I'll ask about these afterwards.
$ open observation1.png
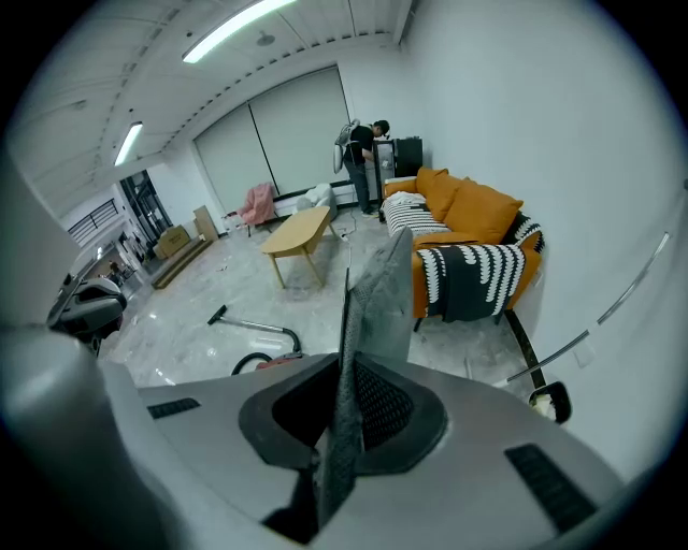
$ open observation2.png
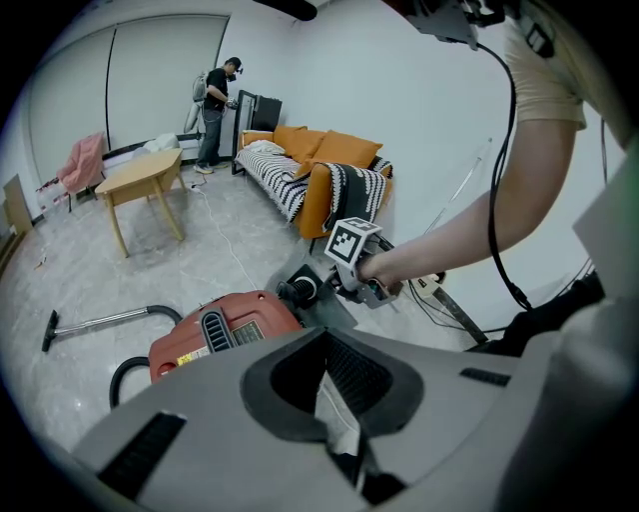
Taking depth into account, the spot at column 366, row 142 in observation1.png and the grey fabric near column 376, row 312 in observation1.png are 237.8 centimeters apart.
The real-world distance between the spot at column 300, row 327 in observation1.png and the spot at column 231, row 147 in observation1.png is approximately 397.8 centimeters.
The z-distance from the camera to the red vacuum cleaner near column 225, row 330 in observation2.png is 15.9 centimeters.
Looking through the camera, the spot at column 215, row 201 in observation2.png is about 118.4 centimeters away.
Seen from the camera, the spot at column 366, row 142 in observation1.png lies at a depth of 172.5 centimeters.
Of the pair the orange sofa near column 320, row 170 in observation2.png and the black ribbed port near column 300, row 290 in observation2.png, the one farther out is the orange sofa.
